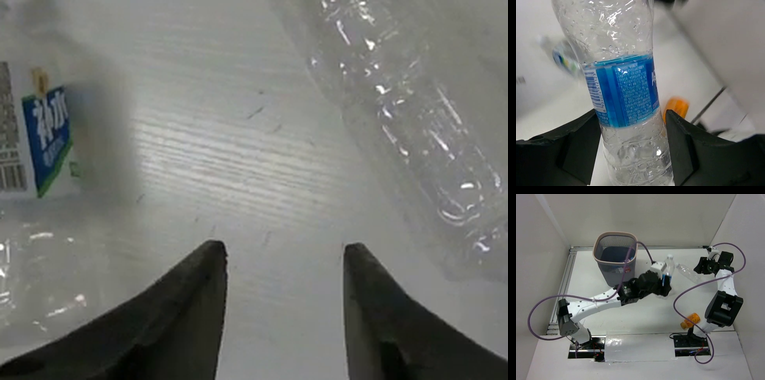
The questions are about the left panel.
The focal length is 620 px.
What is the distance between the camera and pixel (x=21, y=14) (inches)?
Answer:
15 in
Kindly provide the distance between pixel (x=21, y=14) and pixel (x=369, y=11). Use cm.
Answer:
21 cm
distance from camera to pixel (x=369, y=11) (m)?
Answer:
0.30 m
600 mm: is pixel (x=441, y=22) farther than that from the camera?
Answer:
nope
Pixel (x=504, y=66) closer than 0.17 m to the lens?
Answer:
nope
